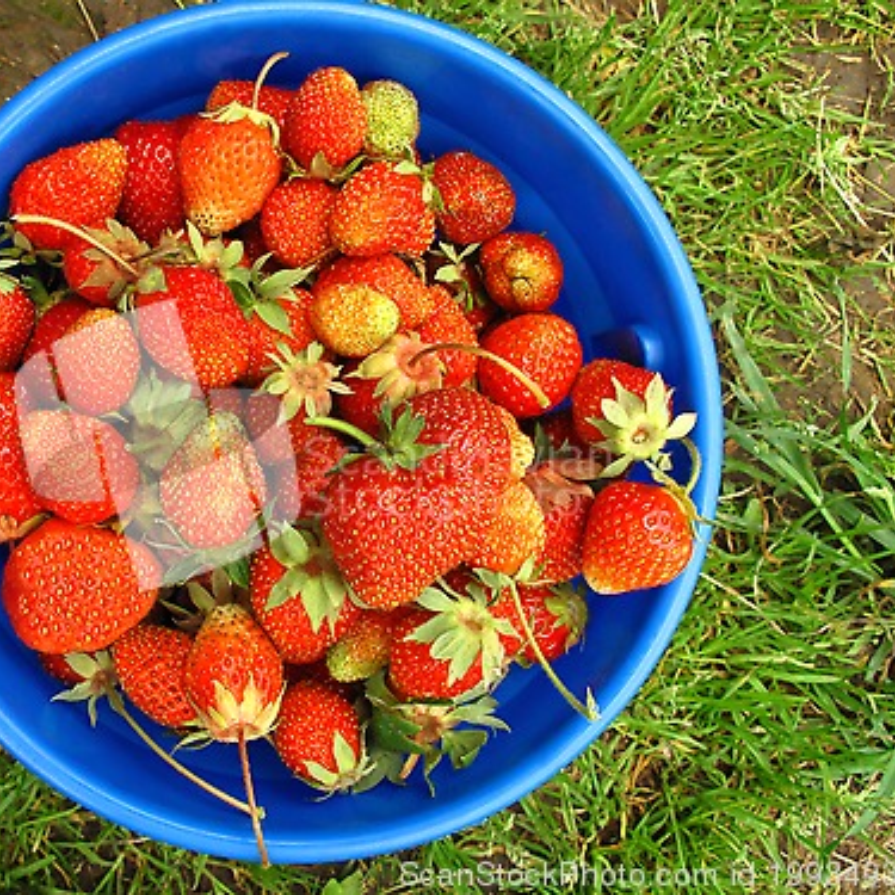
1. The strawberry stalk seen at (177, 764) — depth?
around 46.1 centimeters
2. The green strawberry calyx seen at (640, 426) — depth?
around 46.7 centimeters
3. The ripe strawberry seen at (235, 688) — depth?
around 45.1 centimeters
